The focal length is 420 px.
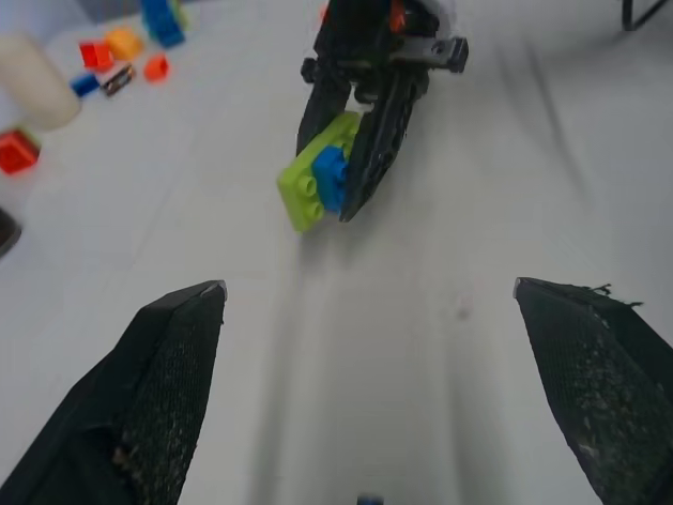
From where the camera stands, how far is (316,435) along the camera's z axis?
19.4 cm

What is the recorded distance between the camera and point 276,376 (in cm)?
21.6

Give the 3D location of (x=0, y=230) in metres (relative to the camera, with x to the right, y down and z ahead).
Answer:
(-0.279, -0.018, 0.347)

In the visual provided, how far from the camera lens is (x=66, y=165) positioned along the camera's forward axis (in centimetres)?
42.2

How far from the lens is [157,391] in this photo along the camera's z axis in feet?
0.22

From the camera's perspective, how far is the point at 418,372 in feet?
0.65

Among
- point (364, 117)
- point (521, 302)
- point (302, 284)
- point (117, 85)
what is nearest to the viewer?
point (521, 302)

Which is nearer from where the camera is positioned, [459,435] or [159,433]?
[159,433]

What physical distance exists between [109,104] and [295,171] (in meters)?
0.39

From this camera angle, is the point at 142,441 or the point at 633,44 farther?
the point at 633,44

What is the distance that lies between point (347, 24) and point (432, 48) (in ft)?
0.15

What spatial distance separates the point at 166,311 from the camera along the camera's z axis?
76 millimetres

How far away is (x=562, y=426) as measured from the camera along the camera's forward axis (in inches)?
3.26

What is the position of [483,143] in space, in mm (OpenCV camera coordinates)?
(97, -72, 279)

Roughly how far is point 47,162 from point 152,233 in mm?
220

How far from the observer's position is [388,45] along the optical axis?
19.8 cm

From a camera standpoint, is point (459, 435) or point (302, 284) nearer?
point (459, 435)

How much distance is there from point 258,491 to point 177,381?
14.0 cm

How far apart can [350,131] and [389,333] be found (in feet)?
0.35

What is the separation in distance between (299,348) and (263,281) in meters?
0.05

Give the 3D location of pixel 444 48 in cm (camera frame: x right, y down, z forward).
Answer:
(4.9, -9.2, 19.0)

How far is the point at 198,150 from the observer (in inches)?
14.64

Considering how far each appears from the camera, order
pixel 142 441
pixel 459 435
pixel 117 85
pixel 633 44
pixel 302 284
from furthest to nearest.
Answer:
pixel 117 85, pixel 633 44, pixel 302 284, pixel 459 435, pixel 142 441
